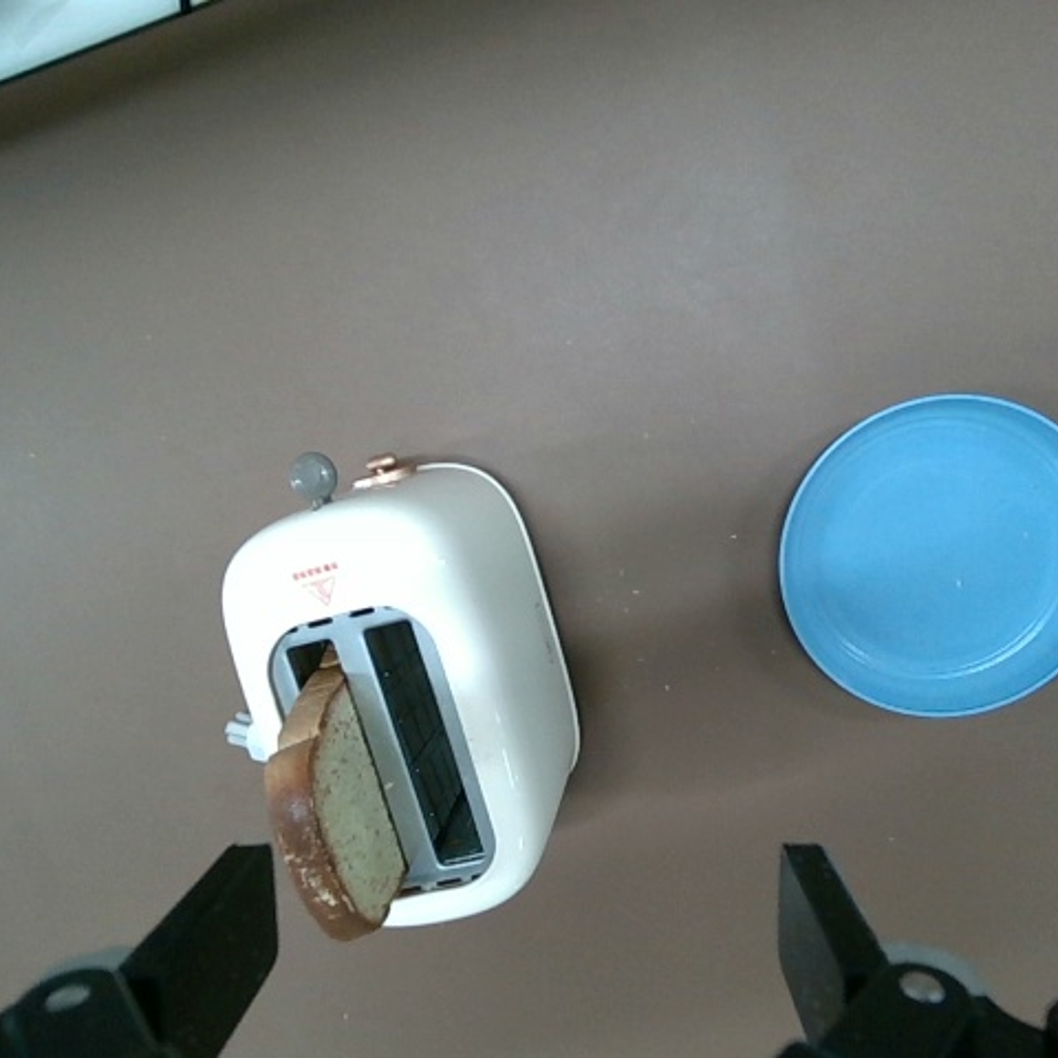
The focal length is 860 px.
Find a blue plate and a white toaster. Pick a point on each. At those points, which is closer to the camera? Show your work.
Blue plate: at (953, 554), depth ~ 53.0 cm
White toaster: at (479, 640), depth ~ 41.6 cm
Comparison: 41.6 < 53.0
Answer: white toaster
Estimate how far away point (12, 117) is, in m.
0.544
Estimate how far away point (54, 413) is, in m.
0.580
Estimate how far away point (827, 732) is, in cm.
56.5
